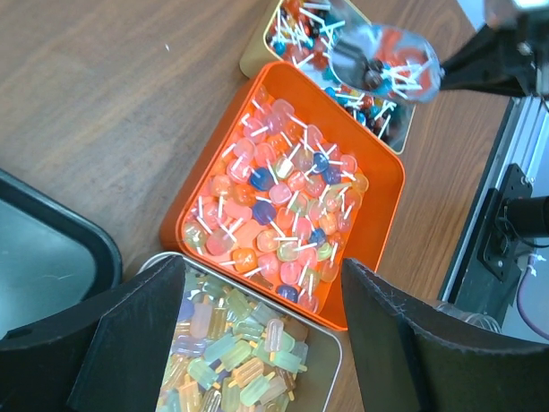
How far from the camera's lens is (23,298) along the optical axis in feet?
0.779

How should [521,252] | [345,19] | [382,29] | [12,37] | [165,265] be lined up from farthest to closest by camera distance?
[521,252] → [345,19] → [382,29] → [12,37] → [165,265]

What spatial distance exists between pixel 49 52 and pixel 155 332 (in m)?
0.251

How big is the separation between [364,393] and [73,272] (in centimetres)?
22.7

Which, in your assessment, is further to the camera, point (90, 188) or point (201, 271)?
point (201, 271)

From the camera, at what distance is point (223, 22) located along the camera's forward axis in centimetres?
33.8

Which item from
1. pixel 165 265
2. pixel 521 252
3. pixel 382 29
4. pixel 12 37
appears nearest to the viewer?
pixel 165 265

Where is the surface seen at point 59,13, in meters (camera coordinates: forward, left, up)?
(0.268, 0.164, 0.147)

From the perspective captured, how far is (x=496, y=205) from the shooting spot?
54.3 centimetres

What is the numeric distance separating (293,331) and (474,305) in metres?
0.315

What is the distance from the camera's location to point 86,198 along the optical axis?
0.264 meters

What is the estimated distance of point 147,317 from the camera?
0.347 ft

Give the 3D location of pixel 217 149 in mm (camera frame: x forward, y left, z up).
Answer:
(269, 44, 44)

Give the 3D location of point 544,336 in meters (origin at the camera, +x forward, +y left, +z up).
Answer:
(0.568, -0.452, -0.218)

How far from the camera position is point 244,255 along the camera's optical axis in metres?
0.317

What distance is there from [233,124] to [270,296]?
0.138 metres

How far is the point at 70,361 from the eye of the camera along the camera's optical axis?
0.067 meters

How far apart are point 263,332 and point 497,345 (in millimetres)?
273

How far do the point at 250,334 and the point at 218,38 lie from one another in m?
0.277

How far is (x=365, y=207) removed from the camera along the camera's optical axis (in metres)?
0.386

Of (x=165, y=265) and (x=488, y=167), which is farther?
(x=488, y=167)

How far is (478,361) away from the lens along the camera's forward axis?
4.9cm

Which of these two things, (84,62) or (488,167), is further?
(488,167)
